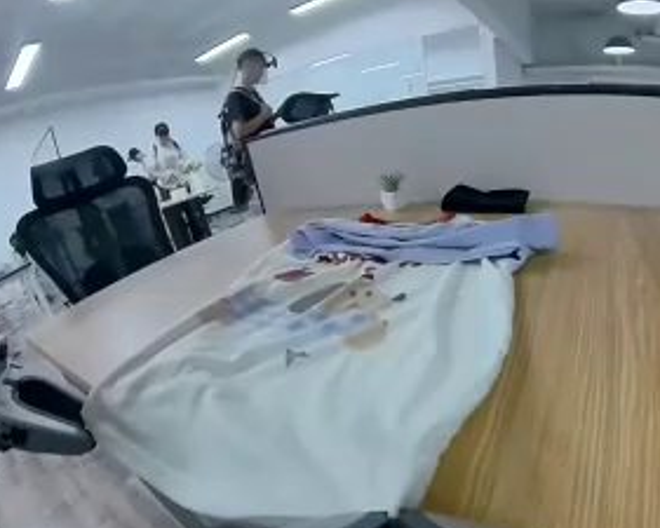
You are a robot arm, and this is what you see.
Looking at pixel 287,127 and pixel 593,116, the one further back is pixel 287,127.
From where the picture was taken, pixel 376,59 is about 5129 millimeters away.
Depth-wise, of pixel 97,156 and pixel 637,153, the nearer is pixel 637,153.
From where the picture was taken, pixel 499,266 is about 410 millimeters away.
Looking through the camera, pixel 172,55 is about 5689 millimeters away.
